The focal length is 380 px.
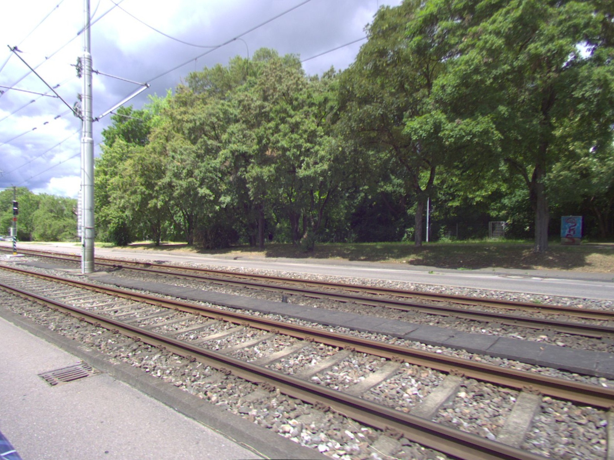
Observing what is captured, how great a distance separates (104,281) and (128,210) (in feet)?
82.3

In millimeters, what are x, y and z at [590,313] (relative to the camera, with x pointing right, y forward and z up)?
(4621, 6606, -1332)

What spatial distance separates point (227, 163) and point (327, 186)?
221 inches

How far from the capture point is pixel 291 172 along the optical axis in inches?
778

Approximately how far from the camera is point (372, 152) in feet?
62.7

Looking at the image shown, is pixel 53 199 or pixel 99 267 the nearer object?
pixel 99 267

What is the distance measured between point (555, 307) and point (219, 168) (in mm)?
17614

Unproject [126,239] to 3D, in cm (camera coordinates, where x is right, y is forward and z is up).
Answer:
(-1773, 3652, -88)

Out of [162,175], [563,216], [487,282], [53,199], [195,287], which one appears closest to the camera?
[195,287]

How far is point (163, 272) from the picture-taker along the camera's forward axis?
1234 cm

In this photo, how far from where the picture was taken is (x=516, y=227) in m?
27.3

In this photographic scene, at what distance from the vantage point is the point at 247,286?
9.64 m

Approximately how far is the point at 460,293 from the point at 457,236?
946 inches

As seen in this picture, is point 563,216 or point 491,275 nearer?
point 491,275

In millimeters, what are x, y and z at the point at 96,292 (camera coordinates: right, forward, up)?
(-5468, 9569, -1571)

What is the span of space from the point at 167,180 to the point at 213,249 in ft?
18.1

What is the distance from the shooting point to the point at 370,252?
760 inches

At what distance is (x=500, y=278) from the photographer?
1158 centimetres

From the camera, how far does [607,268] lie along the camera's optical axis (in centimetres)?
1300

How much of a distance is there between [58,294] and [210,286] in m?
3.88

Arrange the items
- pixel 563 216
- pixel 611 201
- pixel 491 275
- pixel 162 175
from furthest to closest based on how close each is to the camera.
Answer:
pixel 162 175
pixel 611 201
pixel 563 216
pixel 491 275

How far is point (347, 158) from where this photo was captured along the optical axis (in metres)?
15.8

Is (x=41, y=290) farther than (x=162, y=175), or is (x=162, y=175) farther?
(x=162, y=175)
